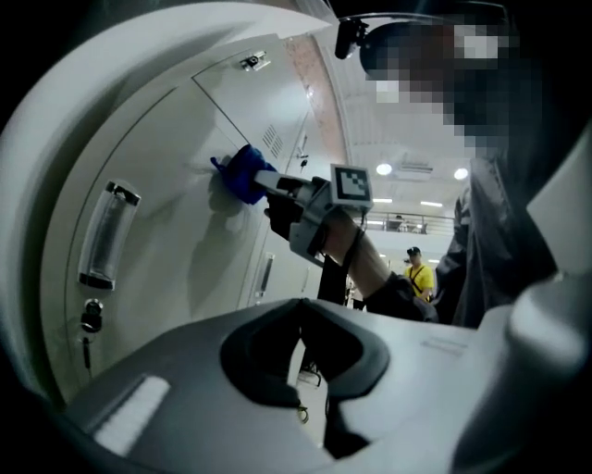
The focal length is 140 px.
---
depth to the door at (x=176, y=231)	14 centimetres.
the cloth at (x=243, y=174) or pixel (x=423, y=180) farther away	Pixel (x=423, y=180).
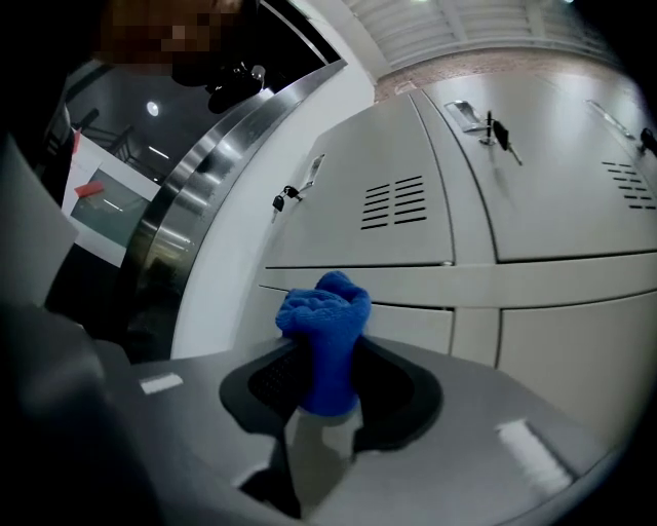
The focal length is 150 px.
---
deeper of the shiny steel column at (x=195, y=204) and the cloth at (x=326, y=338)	The shiny steel column.
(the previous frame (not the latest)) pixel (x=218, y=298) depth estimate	21 centimetres.
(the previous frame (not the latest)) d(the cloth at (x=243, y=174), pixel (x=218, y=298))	21 centimetres.
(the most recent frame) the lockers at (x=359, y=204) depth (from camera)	18 centimetres.
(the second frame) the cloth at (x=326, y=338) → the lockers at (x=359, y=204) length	15 centimetres.
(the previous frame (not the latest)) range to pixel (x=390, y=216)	436 centimetres.
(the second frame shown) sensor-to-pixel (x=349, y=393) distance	9 centimetres.
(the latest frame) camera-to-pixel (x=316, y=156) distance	33 centimetres.
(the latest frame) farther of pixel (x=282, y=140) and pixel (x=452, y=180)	Pixel (x=282, y=140).
